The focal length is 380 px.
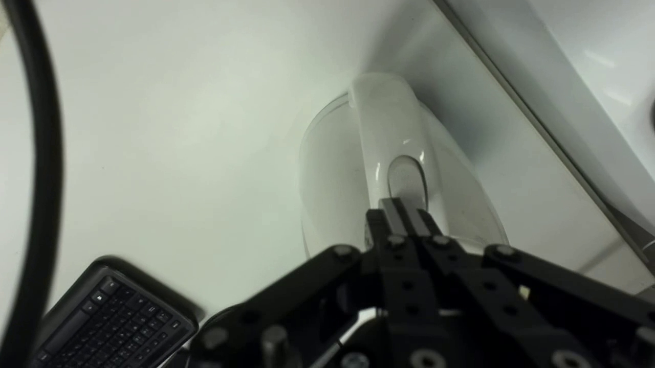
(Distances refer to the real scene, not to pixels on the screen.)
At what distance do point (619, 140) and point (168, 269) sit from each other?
1.592ft

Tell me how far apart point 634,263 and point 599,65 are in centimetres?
34.9

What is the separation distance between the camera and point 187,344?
20.71 inches

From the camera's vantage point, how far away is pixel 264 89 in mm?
379

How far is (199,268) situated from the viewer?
481 mm

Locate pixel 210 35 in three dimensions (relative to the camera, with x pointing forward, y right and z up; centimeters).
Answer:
(35.6, -11.2, 14.2)

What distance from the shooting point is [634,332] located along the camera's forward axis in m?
0.09

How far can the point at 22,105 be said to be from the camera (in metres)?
0.38

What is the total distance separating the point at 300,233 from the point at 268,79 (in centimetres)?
18.8

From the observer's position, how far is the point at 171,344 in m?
0.51

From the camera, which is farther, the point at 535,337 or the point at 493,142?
the point at 493,142

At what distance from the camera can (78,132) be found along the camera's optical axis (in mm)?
398

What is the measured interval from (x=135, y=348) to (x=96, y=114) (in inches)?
12.53

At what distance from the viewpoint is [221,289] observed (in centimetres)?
49.6

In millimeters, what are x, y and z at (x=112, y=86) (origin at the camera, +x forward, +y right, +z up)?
(376, -216, 99)

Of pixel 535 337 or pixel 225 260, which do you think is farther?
pixel 225 260

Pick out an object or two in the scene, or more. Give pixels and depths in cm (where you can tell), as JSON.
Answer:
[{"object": "black cable", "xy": [45, 154]}, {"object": "oval switch", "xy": [407, 179], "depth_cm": 17.4}]

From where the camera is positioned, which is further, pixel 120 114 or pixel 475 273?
pixel 120 114
